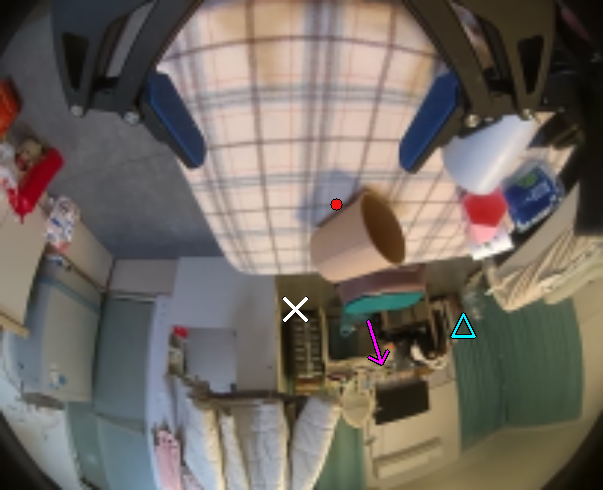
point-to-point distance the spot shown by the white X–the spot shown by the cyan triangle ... 8.3 feet.
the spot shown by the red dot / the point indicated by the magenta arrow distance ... 7.6 feet.
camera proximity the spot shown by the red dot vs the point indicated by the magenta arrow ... The spot shown by the red dot.
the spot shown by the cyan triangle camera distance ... 8.7 feet.
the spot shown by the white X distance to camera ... 7.6 feet.
